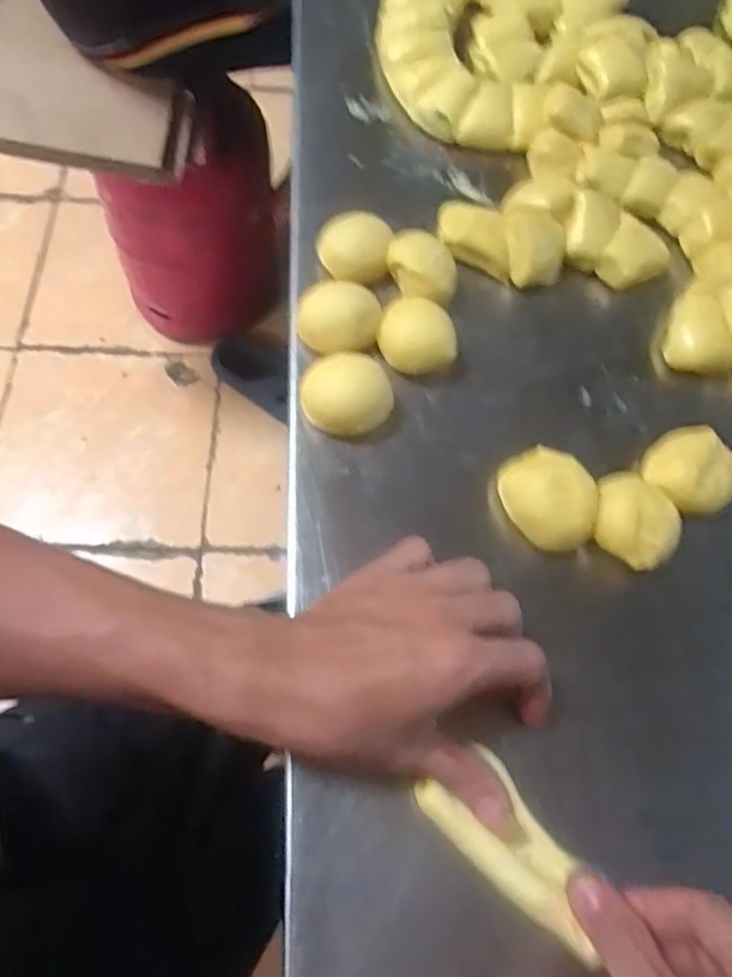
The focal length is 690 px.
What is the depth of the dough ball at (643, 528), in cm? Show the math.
Edge pixels: (635, 473), (635, 572)
Physical size ≈ 5.2 cm
Size in pixels = 572 - 473 = 99 px
Depth = focal length · physical size / size in pixels = 690 · 5.2 / 99 = 36.2 cm
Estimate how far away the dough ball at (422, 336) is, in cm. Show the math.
Edge pixels: (376, 341), (458, 341)
Physical size ≈ 4.7 cm
Size in pixels = 458 - 376 = 82 px
Depth = focal length · physical size / size in pixels = 690 · 4.7 / 82 = 39.5 cm
